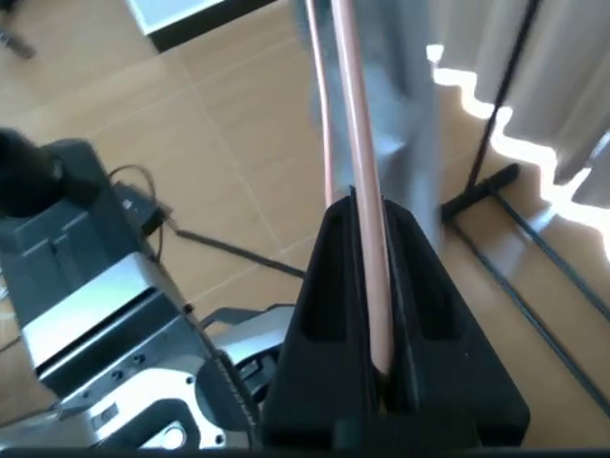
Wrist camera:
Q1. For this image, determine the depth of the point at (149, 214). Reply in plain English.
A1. About 1318 mm from the camera.

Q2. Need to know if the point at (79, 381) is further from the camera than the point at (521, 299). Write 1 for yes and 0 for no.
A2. 0

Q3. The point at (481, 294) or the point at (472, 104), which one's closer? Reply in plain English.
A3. Should be the point at (481, 294).

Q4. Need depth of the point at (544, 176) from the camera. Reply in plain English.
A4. About 1082 mm.

